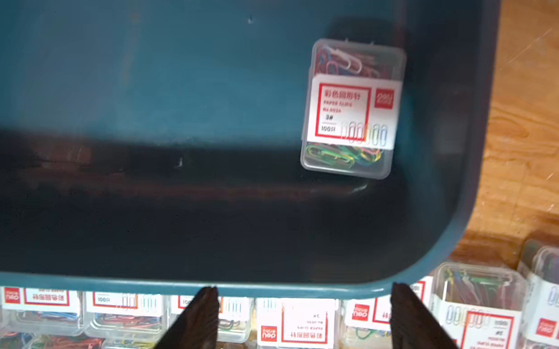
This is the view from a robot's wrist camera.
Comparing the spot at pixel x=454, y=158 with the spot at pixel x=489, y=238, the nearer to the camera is the spot at pixel x=454, y=158.
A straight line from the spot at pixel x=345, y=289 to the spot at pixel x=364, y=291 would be 8 millimeters long.
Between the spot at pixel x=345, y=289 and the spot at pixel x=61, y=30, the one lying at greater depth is the spot at pixel x=61, y=30.
